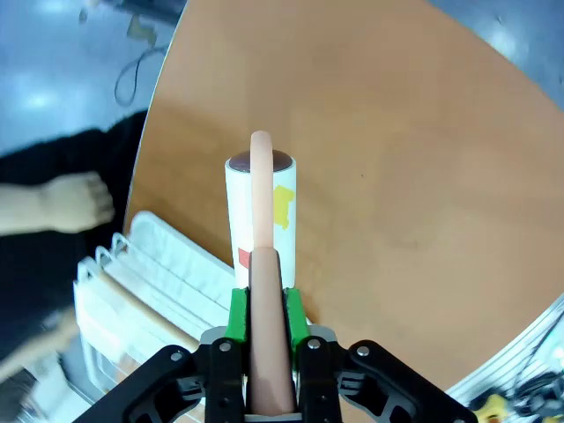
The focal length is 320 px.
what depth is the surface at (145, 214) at ~45.0 cm
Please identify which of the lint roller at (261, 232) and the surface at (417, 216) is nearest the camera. The lint roller at (261, 232)
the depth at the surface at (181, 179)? ~41.7 cm
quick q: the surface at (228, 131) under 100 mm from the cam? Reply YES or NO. NO
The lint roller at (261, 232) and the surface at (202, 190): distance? ~27.6 cm
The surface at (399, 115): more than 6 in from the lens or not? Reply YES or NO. YES
